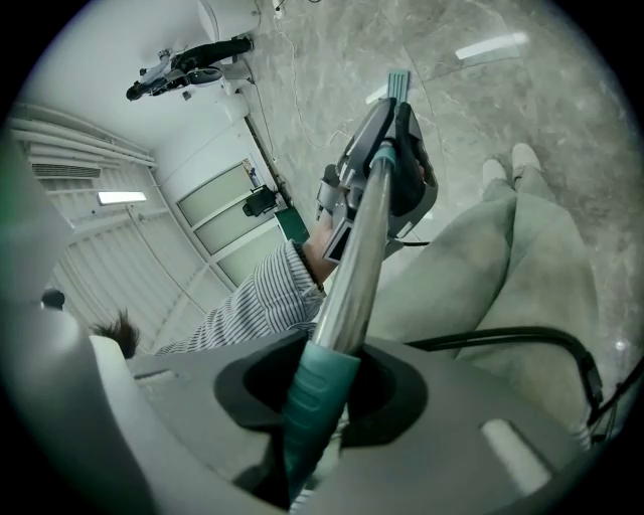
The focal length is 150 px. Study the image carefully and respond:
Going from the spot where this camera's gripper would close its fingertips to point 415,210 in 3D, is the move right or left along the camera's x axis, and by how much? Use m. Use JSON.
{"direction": "right", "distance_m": 0.095}

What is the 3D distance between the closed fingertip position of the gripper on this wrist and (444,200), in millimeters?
842

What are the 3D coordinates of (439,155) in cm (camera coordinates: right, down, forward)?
(51.2, -44.8, 49.8)

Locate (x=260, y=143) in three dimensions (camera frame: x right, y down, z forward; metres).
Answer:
(-1.488, -2.703, 2.965)

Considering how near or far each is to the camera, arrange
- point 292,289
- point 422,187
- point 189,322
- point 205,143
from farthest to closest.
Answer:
point 205,143 → point 189,322 → point 292,289 → point 422,187

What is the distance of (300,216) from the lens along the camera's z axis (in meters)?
3.483

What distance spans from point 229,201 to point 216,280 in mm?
2096

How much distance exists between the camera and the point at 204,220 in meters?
3.250

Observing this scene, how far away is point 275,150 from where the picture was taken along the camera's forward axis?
7.786 ft

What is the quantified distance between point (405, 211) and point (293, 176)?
2665 millimetres

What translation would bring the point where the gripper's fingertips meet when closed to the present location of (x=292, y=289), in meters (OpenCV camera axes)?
(-0.031, -0.013, 0.078)

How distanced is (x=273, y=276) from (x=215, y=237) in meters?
4.341

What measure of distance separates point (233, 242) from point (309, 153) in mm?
3215

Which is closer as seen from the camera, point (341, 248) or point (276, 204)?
point (341, 248)

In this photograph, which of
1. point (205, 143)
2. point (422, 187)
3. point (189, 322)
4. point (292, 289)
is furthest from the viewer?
point (205, 143)

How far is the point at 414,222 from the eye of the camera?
138mm

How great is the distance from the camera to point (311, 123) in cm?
111.0

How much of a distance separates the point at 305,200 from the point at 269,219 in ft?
5.491

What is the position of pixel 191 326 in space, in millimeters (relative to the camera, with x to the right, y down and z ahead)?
(-2362, 1249, 2095)

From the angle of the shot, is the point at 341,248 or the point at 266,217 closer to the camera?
the point at 341,248

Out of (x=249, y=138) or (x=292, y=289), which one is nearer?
(x=292, y=289)

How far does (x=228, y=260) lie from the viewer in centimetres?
378.5

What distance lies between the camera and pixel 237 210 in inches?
137.40

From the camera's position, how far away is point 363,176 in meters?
0.157

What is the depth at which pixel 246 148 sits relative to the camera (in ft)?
9.917

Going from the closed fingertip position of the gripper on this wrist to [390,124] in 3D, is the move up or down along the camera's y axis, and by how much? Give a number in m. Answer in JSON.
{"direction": "up", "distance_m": 0.186}

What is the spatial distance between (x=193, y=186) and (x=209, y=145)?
108.7cm
